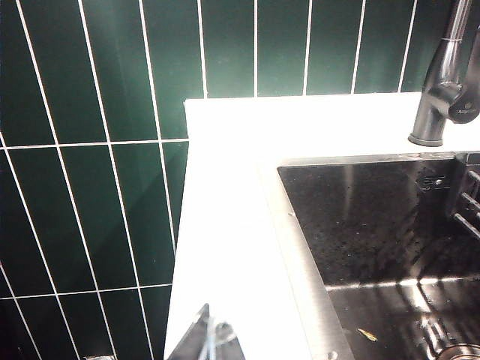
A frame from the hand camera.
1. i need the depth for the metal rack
Approximately 44 centimeters.
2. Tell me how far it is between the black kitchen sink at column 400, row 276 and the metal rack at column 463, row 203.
Approximately 15 centimeters.
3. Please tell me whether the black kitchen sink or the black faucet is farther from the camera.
The black kitchen sink.
